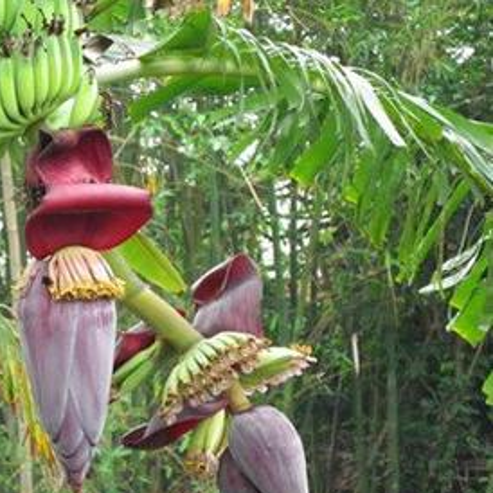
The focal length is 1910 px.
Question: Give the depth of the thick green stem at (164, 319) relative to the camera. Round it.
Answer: 242 cm

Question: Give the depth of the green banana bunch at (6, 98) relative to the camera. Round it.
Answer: 218 cm

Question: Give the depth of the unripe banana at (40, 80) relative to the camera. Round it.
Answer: 217 cm

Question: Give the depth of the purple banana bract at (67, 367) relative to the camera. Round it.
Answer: 213 cm

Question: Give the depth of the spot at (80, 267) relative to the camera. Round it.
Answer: 217 cm

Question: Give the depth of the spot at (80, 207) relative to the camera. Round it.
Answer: 214 cm

